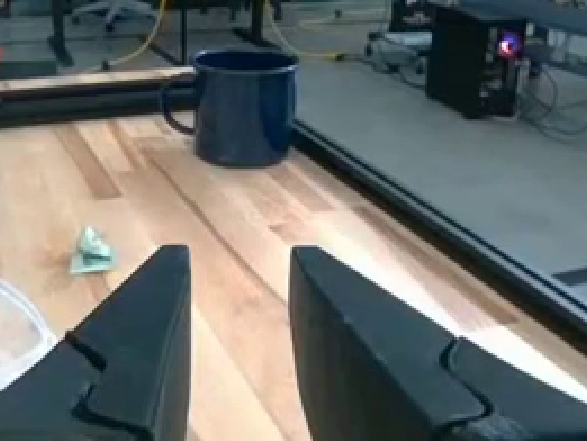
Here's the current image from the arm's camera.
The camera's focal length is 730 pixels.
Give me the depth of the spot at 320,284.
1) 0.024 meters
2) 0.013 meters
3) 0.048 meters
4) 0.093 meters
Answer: 4)
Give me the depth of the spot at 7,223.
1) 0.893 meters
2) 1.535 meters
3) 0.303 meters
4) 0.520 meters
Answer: 4)
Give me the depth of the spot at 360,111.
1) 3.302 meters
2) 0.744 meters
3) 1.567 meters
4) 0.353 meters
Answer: 1)
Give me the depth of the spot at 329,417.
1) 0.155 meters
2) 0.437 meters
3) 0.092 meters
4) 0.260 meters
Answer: 3)
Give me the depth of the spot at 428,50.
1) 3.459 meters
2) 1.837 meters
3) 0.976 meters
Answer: 1)
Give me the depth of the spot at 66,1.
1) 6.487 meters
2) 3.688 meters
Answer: 2)
